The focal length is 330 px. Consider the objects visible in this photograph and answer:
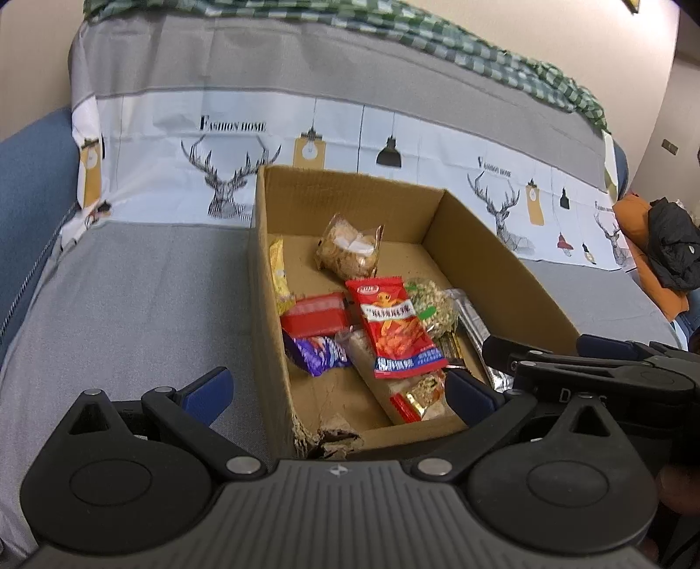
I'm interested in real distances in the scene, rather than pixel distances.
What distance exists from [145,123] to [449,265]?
0.585m

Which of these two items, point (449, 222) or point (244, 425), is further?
point (449, 222)

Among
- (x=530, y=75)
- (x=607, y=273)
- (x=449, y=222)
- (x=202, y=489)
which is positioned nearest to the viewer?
(x=202, y=489)

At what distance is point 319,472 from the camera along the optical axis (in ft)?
0.191

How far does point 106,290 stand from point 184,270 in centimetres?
10.8

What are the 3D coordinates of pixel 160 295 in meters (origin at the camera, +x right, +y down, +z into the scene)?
(-0.214, 0.004, 0.345)

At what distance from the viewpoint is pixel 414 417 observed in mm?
232

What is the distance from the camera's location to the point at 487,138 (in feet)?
2.240

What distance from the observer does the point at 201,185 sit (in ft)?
1.747

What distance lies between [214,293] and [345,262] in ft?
0.528

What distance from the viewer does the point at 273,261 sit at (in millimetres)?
351

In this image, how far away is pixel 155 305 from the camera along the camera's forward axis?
332 mm

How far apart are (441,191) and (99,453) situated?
1.616 ft

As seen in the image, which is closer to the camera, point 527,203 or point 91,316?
point 91,316

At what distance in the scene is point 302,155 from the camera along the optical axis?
1.892ft

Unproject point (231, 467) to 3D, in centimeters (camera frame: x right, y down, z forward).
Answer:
(-2.3, 3.6, 5.8)

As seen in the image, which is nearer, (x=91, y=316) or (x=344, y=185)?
(x=91, y=316)

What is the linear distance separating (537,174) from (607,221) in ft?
1.472

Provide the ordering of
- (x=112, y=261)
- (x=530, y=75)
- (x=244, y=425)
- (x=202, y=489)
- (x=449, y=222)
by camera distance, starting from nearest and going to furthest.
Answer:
(x=202, y=489) → (x=244, y=425) → (x=112, y=261) → (x=449, y=222) → (x=530, y=75)

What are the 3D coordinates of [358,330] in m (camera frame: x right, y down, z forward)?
(0.016, 0.036, 0.305)

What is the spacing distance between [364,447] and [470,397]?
0.064 meters

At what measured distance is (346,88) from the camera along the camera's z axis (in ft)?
1.801

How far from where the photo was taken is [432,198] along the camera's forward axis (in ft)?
1.516
